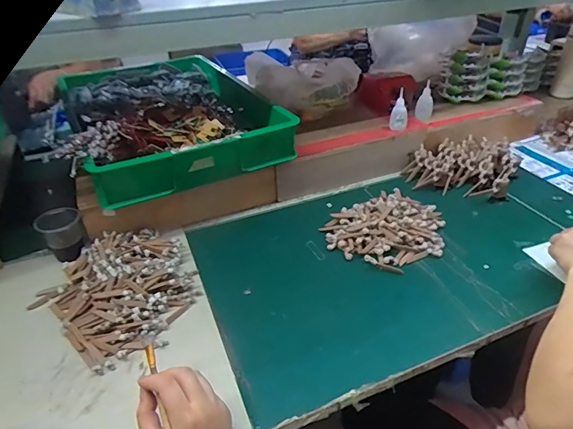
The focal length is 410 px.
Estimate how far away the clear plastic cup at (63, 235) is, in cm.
70.7
